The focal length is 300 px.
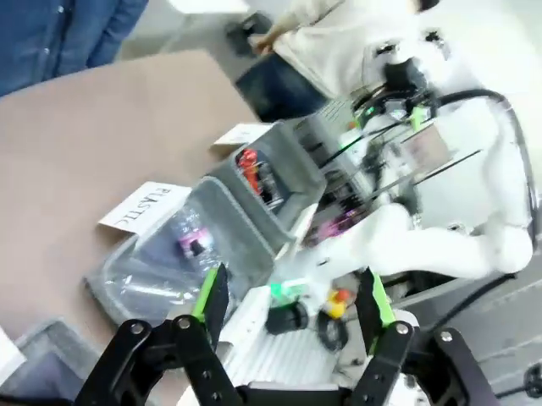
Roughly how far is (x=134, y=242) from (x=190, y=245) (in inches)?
6.61

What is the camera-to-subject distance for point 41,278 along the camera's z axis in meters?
0.34

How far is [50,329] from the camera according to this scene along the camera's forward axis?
294 mm

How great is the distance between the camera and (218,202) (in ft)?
1.96

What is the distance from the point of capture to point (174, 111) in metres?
0.71

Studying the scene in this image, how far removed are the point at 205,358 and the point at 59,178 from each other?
0.50m

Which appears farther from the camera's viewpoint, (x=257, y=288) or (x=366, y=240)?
(x=366, y=240)

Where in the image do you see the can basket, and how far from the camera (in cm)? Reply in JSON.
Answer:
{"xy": [279, 173], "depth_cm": 91.7}

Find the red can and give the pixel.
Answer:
(246, 161)

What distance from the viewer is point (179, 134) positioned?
688mm

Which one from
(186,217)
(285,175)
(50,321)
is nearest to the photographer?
(50,321)

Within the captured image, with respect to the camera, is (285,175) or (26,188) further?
(285,175)

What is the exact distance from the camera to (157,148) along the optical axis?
61.8cm

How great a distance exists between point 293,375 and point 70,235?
2.356ft

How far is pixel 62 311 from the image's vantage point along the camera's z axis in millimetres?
344

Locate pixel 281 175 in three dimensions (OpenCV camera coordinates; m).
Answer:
(0.013, -0.131, 0.918)

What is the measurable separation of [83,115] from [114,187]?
17.8cm

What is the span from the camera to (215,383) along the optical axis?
0.08 m

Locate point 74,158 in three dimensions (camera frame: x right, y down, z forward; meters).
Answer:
(-0.366, -0.109, 0.462)
